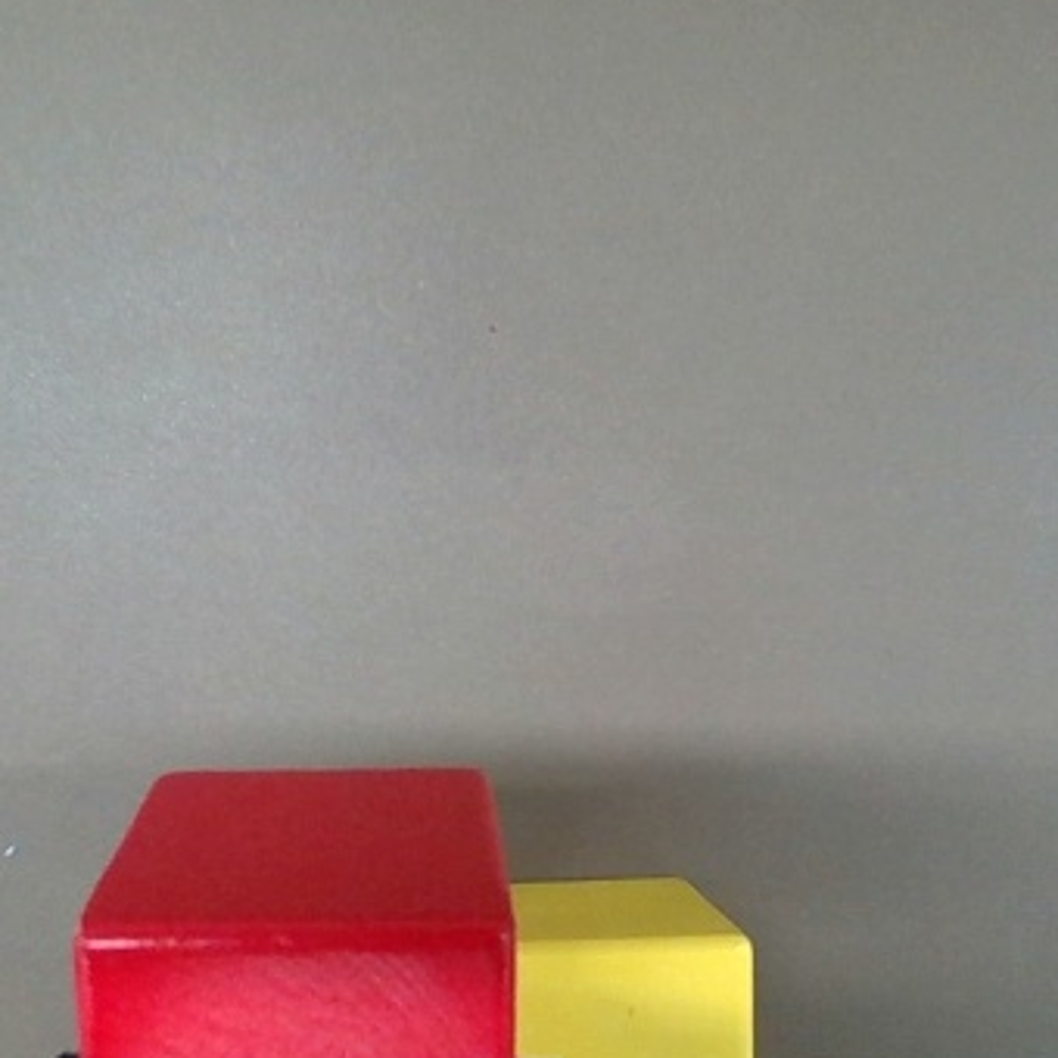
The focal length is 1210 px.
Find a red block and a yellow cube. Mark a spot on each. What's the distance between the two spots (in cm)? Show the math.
Red block: pixel (294, 947), depth ≈ 13.2 cm
Yellow cube: pixel (633, 966), depth ≈ 22.0 cm
Difference in the image plane ≈ 6.0 cm
Depth difference = 22.0 - 13.2 = 8.8 cm
Distance = √(difference in the image plane² + depth difference²) = √(6.0² + 8.8²) = 10.7 cm
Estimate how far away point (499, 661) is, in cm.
26.6
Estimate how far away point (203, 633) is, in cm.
26.5
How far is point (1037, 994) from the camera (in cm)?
27.1
